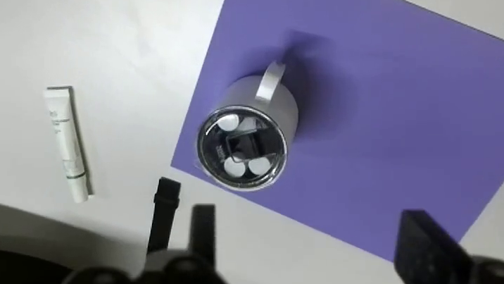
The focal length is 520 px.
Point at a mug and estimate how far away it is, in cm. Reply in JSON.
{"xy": [246, 133], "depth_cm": 47.0}
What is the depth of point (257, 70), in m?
0.53
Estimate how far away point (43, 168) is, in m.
0.66
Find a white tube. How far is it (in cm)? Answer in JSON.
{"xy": [58, 99], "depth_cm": 60.0}
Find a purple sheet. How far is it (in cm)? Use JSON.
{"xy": [427, 98], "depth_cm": 50.5}
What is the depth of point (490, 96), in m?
0.49
